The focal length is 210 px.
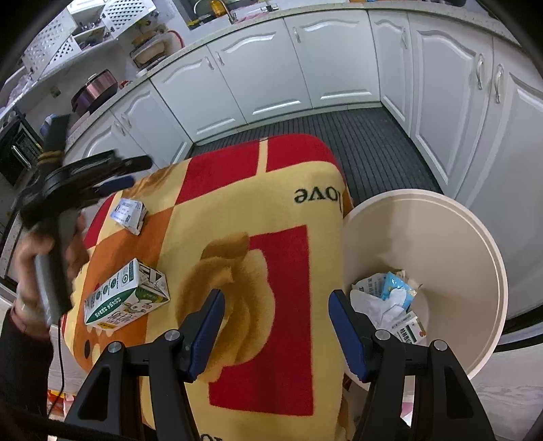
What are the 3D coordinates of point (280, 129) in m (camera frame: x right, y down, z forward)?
(0.049, -0.711, 1.198)

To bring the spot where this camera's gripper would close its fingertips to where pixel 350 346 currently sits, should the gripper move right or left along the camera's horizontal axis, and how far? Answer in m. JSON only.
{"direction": "right", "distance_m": 0.032}

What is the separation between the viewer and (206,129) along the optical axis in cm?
129.4

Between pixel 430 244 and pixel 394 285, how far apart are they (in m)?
0.11

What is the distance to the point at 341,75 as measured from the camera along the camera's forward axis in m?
0.90

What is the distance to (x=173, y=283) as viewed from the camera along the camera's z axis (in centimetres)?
20.2

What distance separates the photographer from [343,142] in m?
0.97

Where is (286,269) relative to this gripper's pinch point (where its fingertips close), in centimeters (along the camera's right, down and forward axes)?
(1.0, -1.3, 4.1)

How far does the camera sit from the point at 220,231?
21.4 cm

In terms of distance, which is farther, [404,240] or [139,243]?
[404,240]

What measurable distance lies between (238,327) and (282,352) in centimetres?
4.2

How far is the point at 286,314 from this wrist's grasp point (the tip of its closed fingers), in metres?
0.03

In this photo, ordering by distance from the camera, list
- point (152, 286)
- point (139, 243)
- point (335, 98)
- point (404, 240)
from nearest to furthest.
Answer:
point (152, 286), point (139, 243), point (404, 240), point (335, 98)

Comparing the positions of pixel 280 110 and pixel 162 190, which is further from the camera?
pixel 280 110

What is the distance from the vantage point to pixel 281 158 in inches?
9.46

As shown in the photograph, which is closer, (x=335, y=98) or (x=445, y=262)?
(x=445, y=262)

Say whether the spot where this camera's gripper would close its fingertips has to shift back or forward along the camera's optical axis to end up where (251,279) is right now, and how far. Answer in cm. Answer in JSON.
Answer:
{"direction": "forward", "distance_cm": 4.7}

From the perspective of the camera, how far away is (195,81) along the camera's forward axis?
953mm

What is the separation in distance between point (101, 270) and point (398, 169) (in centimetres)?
107.1

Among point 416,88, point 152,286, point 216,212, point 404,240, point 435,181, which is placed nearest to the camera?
point 152,286

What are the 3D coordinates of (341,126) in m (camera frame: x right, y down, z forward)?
(0.399, -0.662, 1.037)

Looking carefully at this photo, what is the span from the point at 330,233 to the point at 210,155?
0.767 feet

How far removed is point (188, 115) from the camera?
1181 millimetres

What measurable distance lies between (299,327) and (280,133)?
4.141ft

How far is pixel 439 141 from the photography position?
20.71 inches

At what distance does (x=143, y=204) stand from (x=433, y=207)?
42.2 centimetres

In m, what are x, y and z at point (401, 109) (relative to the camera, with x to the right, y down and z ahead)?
(0.657, -0.672, 0.760)
